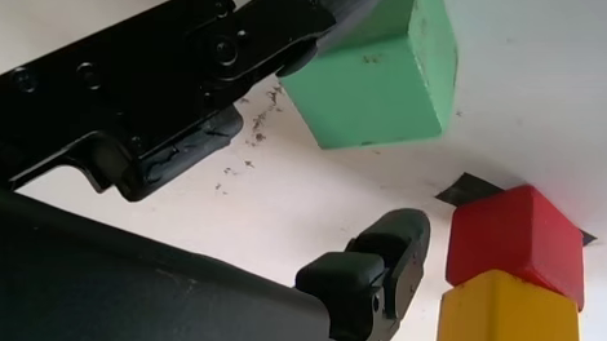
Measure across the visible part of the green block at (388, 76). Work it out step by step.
Physical span ≈ 6.7 cm
Opposite edges: (323, 148), (447, 13)
Apparent span = sqrt((447 - 323)^2 + (148 - 13)^2) = 183 px
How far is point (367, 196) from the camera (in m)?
0.301
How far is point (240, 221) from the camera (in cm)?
36.6
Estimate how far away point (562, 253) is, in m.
0.250
